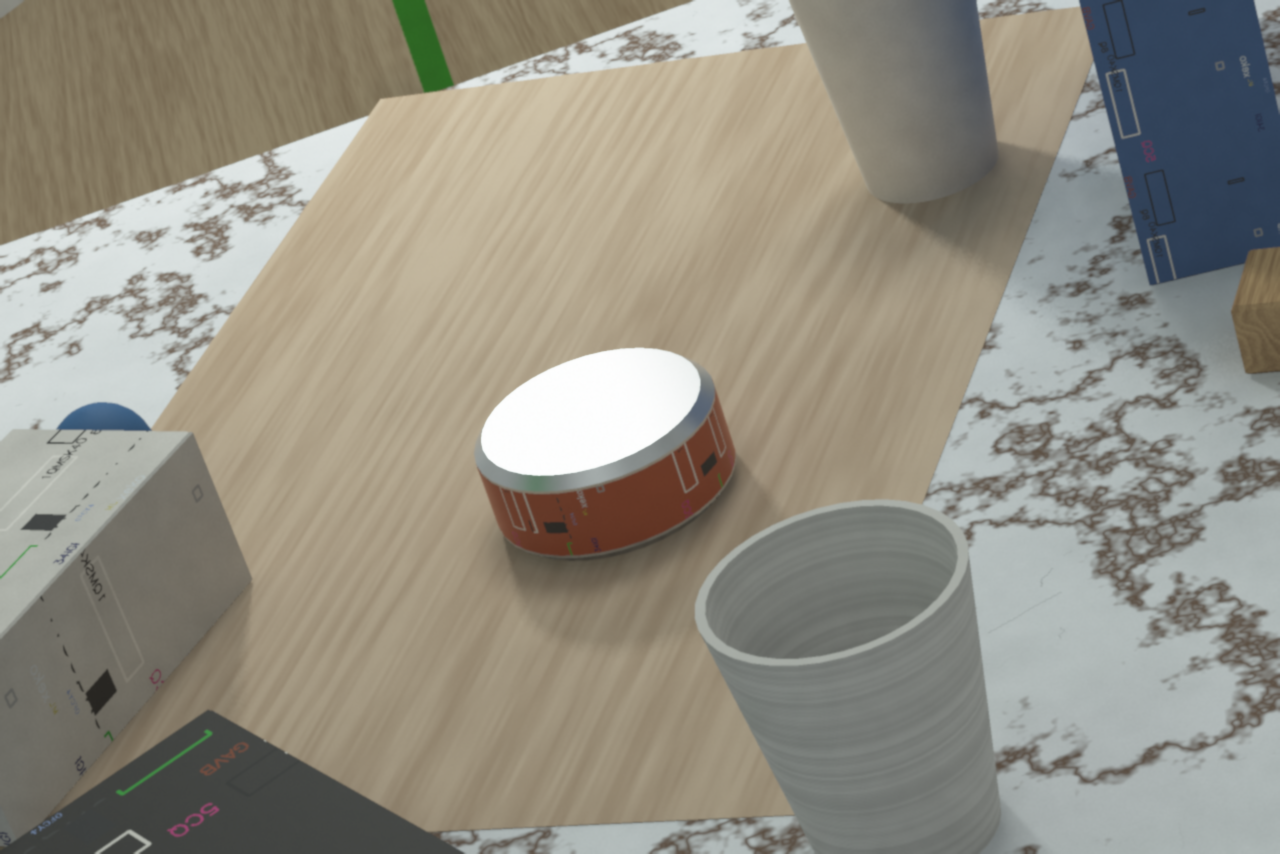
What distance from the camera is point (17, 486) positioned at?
124.5 centimetres

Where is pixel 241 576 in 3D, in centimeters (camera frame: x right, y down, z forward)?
(-13.8, 5.2, 126.8)

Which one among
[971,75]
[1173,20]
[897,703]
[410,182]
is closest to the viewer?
[897,703]

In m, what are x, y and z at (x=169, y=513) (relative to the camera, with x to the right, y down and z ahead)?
(-0.159, 0.029, 1.233)

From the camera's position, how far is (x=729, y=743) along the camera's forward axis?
110.8cm

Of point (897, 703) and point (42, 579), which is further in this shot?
point (42, 579)

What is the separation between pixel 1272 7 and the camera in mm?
1429

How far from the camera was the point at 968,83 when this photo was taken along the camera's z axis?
4.440 feet

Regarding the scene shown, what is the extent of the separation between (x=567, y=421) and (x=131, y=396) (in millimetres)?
258

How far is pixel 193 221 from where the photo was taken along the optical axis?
1548mm

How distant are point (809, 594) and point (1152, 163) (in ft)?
0.904

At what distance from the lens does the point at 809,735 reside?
991 millimetres

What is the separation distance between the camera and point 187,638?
4.076ft

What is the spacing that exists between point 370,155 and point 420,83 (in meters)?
2.234

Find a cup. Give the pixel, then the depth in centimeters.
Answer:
[872,707], 98.2 centimeters

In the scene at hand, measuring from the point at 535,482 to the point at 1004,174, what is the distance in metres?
0.263

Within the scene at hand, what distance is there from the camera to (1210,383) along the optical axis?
3.955ft

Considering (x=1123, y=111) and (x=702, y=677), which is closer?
(x=702, y=677)
